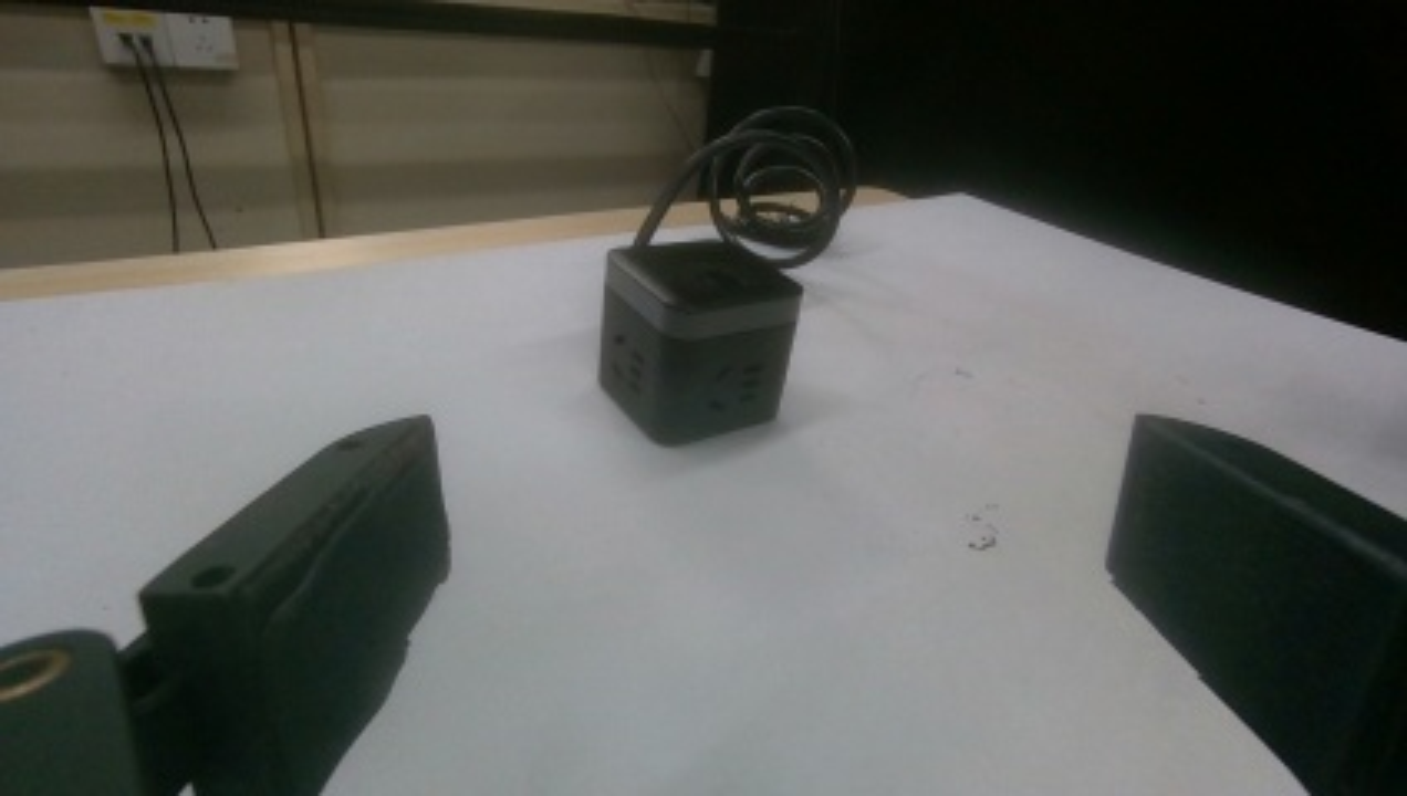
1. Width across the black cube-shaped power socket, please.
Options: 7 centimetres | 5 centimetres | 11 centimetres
7 centimetres
